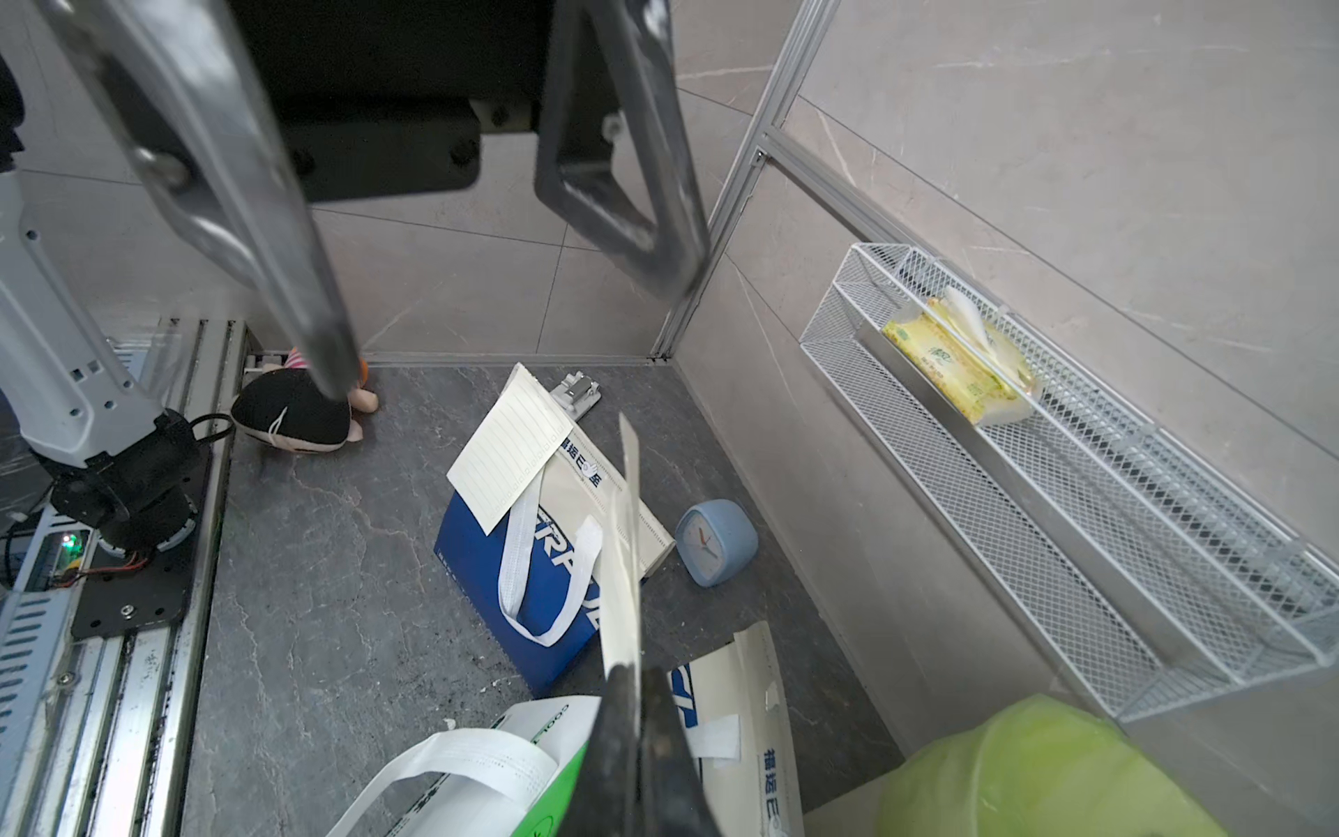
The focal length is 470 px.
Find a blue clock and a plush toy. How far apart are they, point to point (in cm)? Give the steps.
Blue clock: at (713, 536), depth ≈ 60.3 cm
Plush toy: at (286, 413), depth ≈ 50.9 cm
Gap in the image plane ≈ 50.0 cm
Depth gap = 60.3 - 50.9 = 9.4 cm
Distance = √(gap in the image plane² + depth gap²) = √(50.0² + 9.4²) = 50.9 cm
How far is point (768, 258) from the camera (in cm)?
79.0
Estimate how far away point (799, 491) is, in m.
0.753
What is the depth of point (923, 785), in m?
0.301
